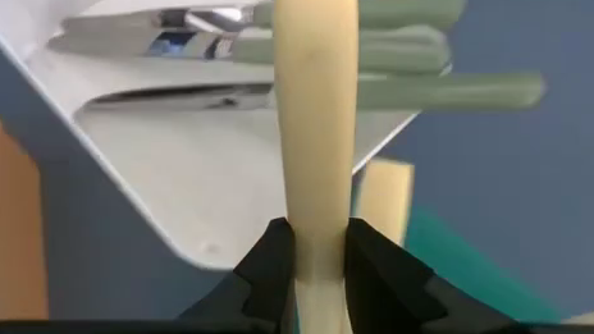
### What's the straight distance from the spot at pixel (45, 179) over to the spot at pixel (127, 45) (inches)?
3.5 inches.

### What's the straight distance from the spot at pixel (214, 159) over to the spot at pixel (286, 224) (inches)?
5.5 inches.

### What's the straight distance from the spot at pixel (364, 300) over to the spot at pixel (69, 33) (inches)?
9.4 inches.

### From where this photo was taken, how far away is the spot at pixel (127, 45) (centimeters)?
23.2 centimeters.

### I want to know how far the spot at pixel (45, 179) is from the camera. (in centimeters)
22.2 centimeters.

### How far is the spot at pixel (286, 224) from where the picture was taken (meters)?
0.100 meters.

